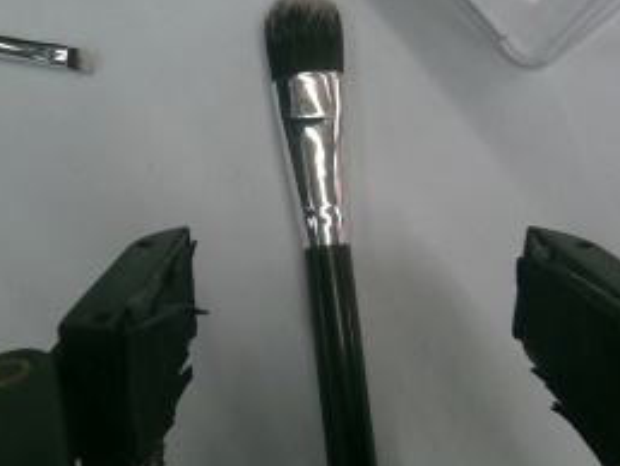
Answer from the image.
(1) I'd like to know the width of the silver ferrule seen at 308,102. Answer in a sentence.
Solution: Width-wise, the silver ferrule seen at 308,102 comes in at 0.6 inches.
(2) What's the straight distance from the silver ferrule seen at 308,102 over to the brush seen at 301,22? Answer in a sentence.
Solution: A string stretched from the silver ferrule seen at 308,102 to the brush seen at 301,22 would measure 0.8 inches.
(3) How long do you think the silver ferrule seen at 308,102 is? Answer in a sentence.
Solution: The longest measurement of the silver ferrule seen at 308,102 is around 1.8 inches.
